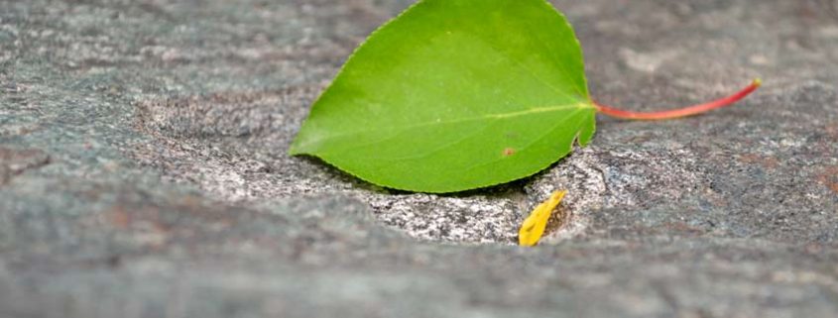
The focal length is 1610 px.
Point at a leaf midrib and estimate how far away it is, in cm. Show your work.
Pixel: (461, 120)
Endpoints: (298, 147), (592, 105)
Apparent span = sqrt((592 - 298)^2 + (147 - 105)^2) = 297 px
Real span: about 5.5 cm
Distance from the camera = focal length * real span / apparent span = 1610 * 5.5 / 297 = 29.8 cm
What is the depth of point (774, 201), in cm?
27.9
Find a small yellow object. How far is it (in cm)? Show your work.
Pixel: (538, 220)
Endpoints: (520, 245), (563, 190)
Apparent span = sqrt((563 - 520)^2 + (245 - 190)^2) = 70 px
Real span: about 1.2 cm
Distance from the camera = focal length * real span / apparent span = 1610 * 1.2 / 70 = 27.6 cm
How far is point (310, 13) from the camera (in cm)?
37.6
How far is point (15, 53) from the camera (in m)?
0.32
